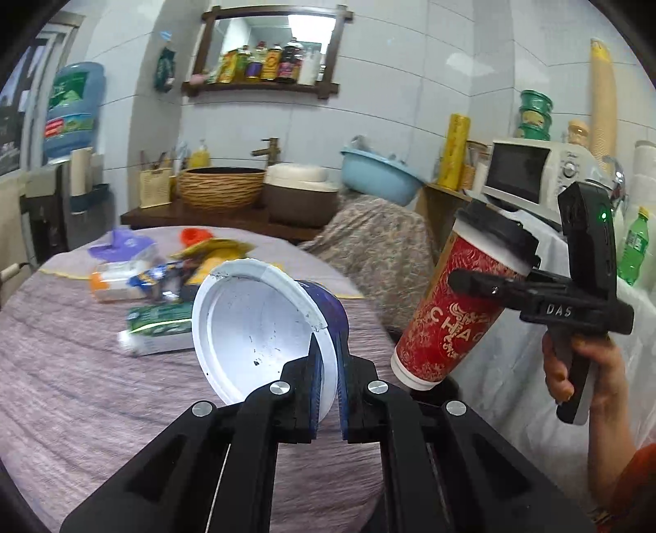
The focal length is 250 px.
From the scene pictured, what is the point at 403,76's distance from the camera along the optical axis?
3.011 feet

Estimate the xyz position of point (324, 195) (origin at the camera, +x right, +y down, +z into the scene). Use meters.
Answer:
(-0.015, -0.240, 0.733)

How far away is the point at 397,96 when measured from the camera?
973 millimetres

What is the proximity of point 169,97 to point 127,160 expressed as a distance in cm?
39.4

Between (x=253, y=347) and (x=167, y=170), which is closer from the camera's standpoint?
(x=253, y=347)

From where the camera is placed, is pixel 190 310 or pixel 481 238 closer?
pixel 481 238

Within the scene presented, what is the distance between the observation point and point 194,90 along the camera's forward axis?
2.812 ft

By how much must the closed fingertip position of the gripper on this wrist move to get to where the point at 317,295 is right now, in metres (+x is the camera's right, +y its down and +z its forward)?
(-0.006, -0.023, 0.008)

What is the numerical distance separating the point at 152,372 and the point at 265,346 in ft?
0.632

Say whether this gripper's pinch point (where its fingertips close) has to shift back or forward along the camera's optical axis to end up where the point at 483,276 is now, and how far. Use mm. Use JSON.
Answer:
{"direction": "forward", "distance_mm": 22}

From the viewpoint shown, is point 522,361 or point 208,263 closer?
point 208,263

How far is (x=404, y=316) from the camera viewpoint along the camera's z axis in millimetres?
950

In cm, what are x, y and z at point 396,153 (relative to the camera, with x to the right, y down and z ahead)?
(33.1, -59.6, 110.9)

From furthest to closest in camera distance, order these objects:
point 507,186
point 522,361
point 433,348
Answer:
point 507,186 > point 522,361 > point 433,348

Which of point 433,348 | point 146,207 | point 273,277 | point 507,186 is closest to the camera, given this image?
point 273,277

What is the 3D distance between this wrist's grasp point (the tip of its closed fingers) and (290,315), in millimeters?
26

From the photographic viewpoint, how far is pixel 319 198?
2.396 feet

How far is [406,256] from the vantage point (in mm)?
838

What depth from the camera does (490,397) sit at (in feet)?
1.665

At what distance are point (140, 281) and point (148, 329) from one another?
0.096 meters

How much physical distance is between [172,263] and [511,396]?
0.742 meters

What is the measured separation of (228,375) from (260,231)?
0.669 meters

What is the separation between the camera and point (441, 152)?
1.102 metres

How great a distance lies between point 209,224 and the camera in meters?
0.736

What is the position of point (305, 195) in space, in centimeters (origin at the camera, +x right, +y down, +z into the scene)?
(-7.0, -23.3, 71.1)

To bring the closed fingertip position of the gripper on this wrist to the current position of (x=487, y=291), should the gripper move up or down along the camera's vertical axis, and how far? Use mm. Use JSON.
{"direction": "up", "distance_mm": 24}

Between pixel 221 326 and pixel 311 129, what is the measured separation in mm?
1153
